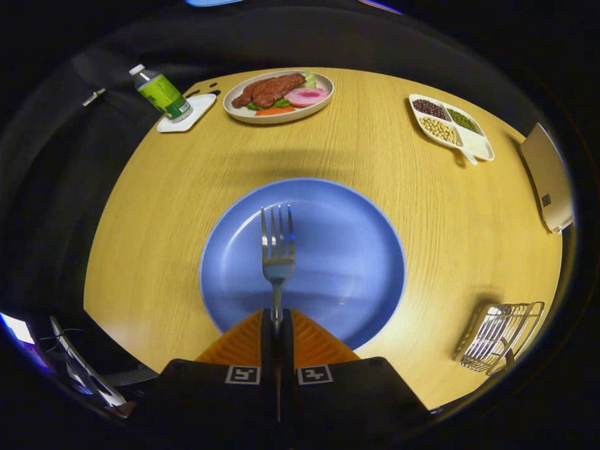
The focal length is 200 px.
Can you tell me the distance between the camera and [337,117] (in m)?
0.281

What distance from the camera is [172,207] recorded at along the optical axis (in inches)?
10.41

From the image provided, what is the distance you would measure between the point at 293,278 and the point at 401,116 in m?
0.335

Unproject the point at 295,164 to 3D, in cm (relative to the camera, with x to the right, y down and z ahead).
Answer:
(-0.4, -9.2, 25.8)

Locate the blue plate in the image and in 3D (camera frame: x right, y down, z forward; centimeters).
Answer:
[349, 250], at (5.1, 2.9, 20.3)

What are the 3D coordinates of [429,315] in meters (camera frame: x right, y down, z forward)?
(0.146, 0.111, 0.171)

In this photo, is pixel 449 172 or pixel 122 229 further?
pixel 122 229

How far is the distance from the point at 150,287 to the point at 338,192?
0.292m

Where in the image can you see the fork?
[277,250]

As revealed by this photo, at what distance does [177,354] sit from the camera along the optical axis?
18.9 centimetres

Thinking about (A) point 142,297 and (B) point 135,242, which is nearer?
(A) point 142,297

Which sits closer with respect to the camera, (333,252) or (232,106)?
(333,252)

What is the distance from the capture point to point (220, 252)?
20.5 cm

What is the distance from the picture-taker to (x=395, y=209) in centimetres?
21.9

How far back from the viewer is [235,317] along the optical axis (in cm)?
18.4

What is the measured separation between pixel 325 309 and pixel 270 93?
38.6 cm

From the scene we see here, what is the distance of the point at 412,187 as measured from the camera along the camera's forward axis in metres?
0.224

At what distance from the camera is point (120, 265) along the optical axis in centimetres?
24.4

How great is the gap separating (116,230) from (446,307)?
53.0 centimetres
